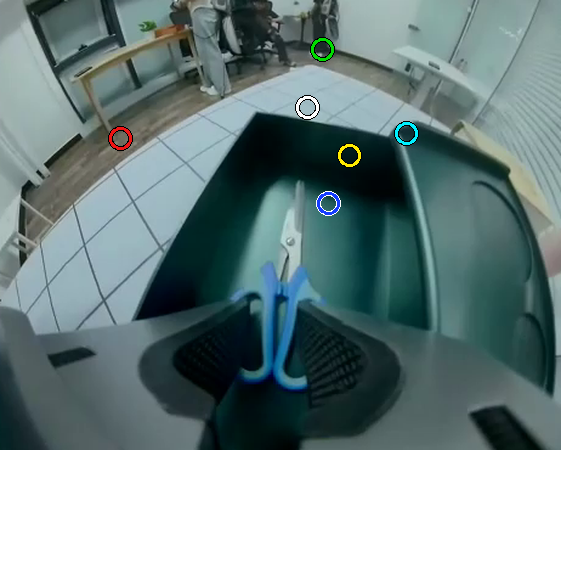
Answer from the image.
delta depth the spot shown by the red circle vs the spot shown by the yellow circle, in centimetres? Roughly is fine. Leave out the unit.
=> 133
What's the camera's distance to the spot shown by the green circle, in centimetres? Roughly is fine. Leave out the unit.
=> 278
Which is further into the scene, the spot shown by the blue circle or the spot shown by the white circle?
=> spot shown by the white circle
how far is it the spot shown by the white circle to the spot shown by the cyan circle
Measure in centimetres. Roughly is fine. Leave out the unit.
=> 20
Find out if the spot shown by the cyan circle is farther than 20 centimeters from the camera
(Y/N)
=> N
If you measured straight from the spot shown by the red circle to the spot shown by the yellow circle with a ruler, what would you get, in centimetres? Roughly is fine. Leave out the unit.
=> 241
